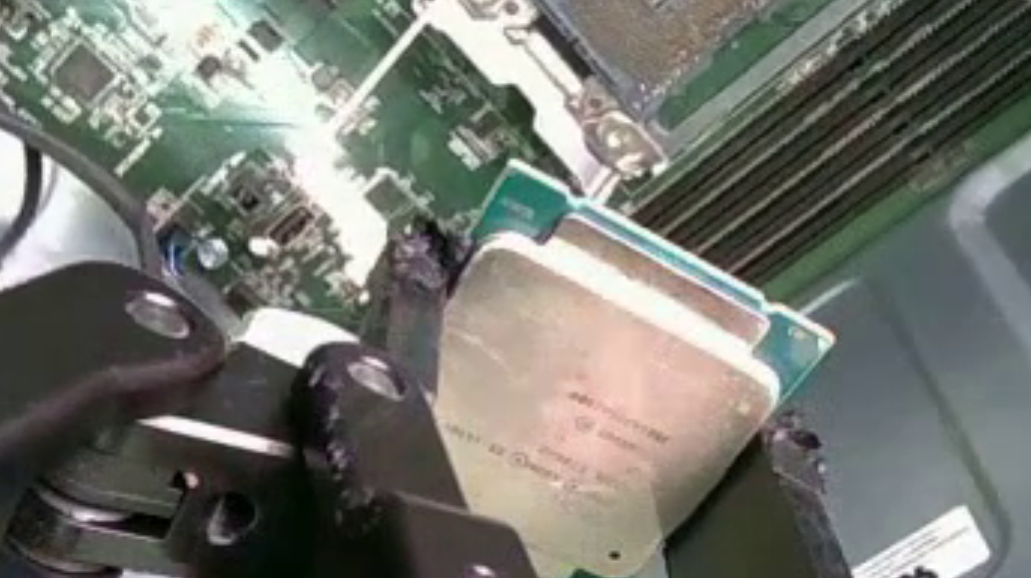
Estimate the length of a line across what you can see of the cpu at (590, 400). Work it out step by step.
Physical size ~ 4.1 cm
Edges: (443, 315), (721, 476)
Apparent size = sqrt((721 - 443)**2 + (476 - 315)**2) = 321 px
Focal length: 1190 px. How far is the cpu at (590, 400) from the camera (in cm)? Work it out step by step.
Depth = focal length * physical size / apparent size = 1190 * 4.1 / 321 = 15.2 cm
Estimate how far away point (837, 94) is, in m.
0.282
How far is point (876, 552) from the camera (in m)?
0.237
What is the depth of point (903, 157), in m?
0.291
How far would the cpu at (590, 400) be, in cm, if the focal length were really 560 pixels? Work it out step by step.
Depth = focal length * physical size / apparent size = 560 * 4.1 / 321 = 7.2 cm
